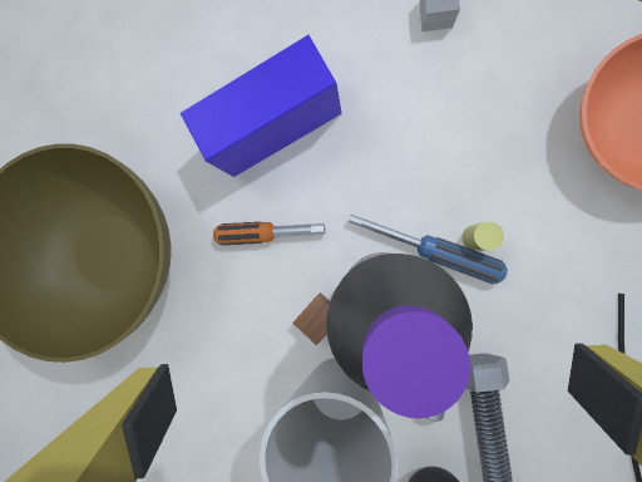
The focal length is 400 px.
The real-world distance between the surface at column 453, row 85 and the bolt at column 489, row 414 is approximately 24 cm.
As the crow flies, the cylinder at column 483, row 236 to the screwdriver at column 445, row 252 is 3 cm.
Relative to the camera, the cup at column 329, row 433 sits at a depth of 28 cm.
